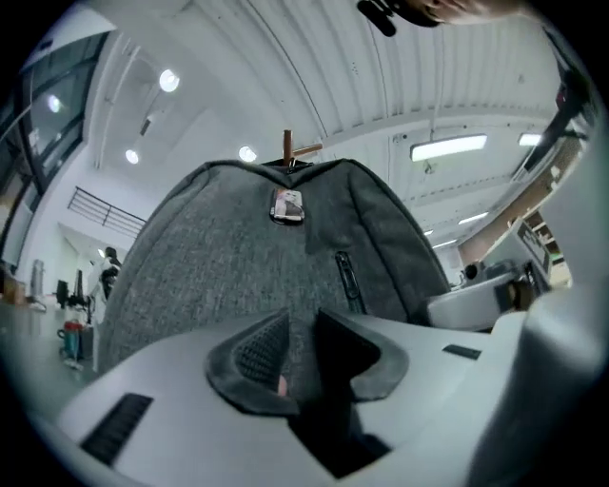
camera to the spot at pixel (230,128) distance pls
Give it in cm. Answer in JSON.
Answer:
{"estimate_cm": 116.2}
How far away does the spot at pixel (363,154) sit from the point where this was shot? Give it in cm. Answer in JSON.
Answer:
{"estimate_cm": 158.5}
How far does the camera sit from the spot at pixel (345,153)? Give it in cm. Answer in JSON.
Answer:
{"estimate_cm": 157.9}
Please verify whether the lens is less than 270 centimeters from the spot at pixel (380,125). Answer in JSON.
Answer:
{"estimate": true}
